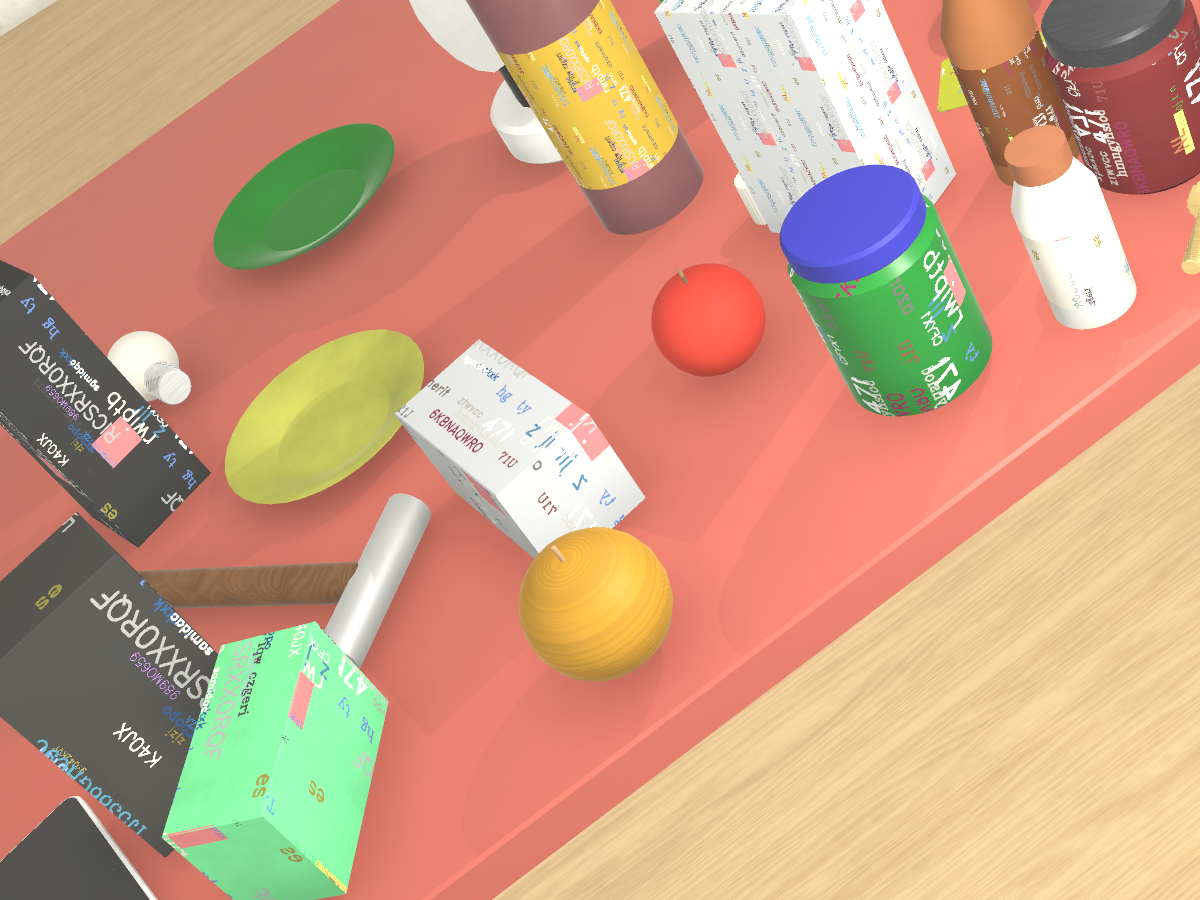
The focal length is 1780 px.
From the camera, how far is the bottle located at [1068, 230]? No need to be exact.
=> 0.87 metres
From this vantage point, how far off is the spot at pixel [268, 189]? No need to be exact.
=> 1.42 metres
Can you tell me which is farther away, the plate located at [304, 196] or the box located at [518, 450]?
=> the plate
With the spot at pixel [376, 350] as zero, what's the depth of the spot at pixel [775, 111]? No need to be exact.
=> -0.19 metres
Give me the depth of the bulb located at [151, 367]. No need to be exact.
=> 1.26 metres
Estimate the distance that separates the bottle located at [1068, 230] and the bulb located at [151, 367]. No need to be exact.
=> 0.67 metres
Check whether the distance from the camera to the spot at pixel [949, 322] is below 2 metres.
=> yes
